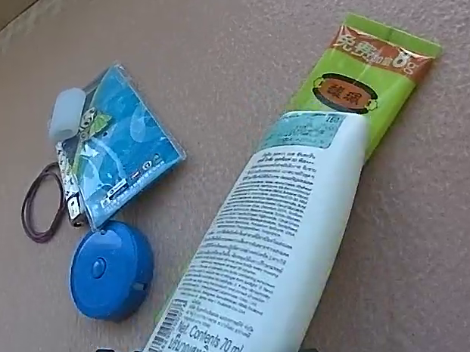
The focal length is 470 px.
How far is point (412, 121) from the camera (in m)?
0.16
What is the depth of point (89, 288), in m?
0.23
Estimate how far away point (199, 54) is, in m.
0.24
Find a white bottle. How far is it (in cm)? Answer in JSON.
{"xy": [237, 316], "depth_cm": 12.2}
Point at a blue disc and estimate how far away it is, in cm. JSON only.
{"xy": [115, 260], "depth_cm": 21.9}
